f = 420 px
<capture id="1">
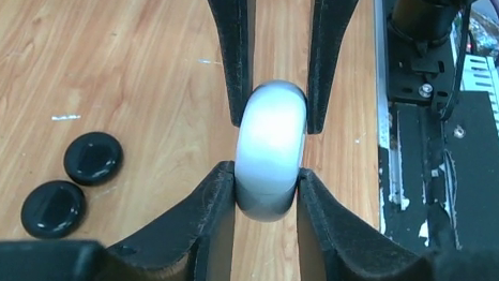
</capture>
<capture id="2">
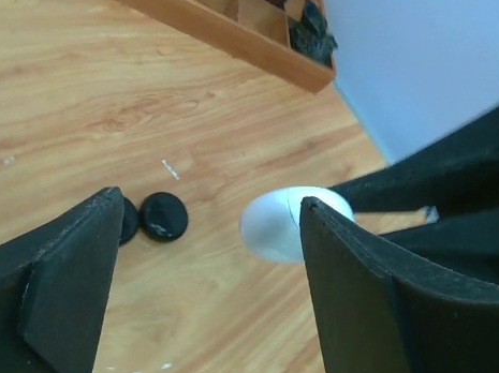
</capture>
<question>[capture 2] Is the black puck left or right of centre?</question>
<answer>Left</answer>
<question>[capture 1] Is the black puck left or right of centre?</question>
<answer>Left</answer>
